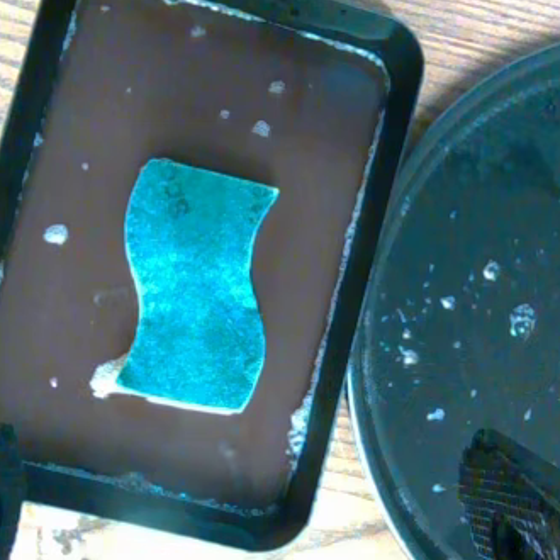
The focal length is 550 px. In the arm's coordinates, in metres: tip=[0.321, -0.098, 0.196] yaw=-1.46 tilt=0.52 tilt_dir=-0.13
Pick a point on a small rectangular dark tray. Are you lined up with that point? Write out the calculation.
Small rectangular dark tray: at (285, 5)
Where the gripper would land: (192, 345)
Error right in the picture ≈ 0.045 m
Error up in the picture ≈ 0.177 m
Picture right, in the arm's axes = (cos(yaw), sin(yaw)) = (cos(-1.46), sin(-1.46)) = (0.111, -0.994)
Picture up, in the arm's axes = (-sin(yaw), cos(yaw)) = (0.994, 0.111)
Move = error right × picture right + error up × picture up = 0.045 × (0.111, -0.994) + 0.177 × (0.994, 0.111) = (0.181, -0.025) m
Goal = tip + move = (0.321, -0.098) + (0.181, -0.025) = (0.502, -0.123) m
Length of the move = √(0.181² + (-0.025)²) = 0.183 m
Lined up (within 0.02 m)? 0.183 ≥ 0.02, so no
